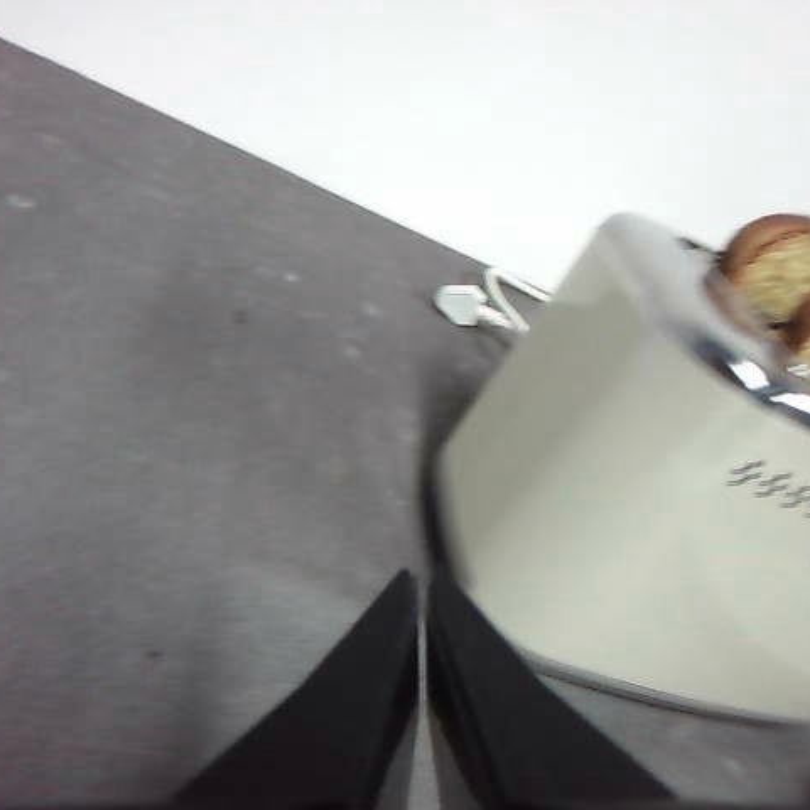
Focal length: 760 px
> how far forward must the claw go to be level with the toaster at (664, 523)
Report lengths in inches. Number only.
6.4
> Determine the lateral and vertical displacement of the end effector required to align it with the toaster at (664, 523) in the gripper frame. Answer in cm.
right 9.4, down 7.9
